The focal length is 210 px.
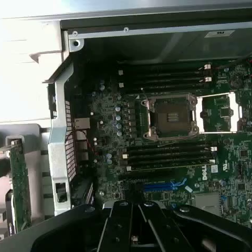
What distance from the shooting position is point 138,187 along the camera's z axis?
353 millimetres

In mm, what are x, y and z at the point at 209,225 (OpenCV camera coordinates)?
(37, 44, 92)

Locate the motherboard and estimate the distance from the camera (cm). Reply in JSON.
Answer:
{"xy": [109, 115], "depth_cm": 34.7}

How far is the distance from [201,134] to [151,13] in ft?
0.73

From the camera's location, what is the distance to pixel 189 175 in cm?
35.8

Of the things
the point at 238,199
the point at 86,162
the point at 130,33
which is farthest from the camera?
the point at 238,199

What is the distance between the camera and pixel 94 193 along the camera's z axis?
1.141ft

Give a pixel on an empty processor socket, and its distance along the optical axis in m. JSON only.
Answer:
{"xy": [171, 116], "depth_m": 0.352}

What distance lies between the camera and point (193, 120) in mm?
351

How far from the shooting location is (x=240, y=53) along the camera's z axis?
1.089ft

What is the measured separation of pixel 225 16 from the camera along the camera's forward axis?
222 mm

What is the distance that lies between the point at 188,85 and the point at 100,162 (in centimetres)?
19.8

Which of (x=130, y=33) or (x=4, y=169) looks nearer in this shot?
(x=130, y=33)

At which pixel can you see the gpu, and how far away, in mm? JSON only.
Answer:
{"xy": [20, 183], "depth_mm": 304}

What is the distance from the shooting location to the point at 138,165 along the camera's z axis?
1.123 ft

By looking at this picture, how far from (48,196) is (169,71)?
30.5cm

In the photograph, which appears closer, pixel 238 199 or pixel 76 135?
pixel 76 135

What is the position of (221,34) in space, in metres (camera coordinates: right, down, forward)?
(0.112, -0.108, 0.246)

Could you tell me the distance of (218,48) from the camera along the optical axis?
0.30 metres

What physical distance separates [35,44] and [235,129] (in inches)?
11.32
